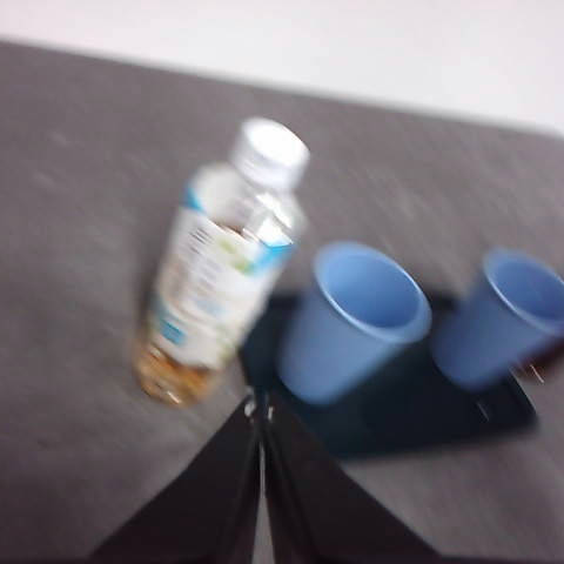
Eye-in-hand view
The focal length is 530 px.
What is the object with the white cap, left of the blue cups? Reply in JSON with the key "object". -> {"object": "bottle"}
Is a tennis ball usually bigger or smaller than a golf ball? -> A tennis ball is usually bigger than a golf ball.
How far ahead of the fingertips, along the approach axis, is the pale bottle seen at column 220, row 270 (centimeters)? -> around 15.8 centimetres
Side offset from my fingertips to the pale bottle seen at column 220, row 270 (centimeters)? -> 2.3 centimetres left
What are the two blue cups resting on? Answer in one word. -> Tray
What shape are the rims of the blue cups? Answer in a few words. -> Round, like circles
